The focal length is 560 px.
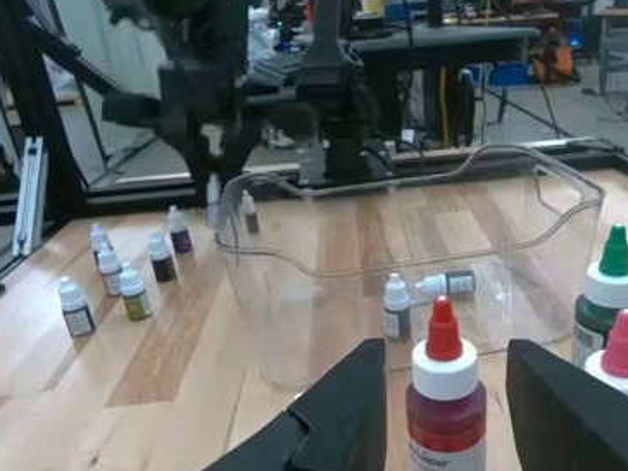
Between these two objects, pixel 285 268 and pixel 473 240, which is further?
pixel 473 240

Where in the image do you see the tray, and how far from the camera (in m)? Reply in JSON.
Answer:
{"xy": [418, 295], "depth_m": 0.332}

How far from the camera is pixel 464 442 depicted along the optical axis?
220mm

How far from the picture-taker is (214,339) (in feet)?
1.45

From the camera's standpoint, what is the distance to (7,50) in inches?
26.53

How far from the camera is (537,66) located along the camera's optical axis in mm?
3171

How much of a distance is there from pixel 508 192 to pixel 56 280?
0.44 meters

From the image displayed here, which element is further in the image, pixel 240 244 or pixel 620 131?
pixel 620 131

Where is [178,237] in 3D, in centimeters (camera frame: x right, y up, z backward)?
(-13.9, -0.3, -61.3)

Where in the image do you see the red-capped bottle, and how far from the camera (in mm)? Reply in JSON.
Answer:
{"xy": [444, 416], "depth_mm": 216}

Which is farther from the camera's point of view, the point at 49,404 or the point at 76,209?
the point at 76,209

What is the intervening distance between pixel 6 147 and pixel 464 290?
3.73 metres

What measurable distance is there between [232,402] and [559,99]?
3.32 m

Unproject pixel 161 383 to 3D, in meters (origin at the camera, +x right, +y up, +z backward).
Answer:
(-0.104, -0.103, -0.399)

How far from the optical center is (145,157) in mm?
3835

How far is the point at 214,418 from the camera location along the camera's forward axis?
356 millimetres

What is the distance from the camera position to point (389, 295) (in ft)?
1.05

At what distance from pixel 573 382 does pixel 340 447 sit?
3.8 cm

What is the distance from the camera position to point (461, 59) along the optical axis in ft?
4.17
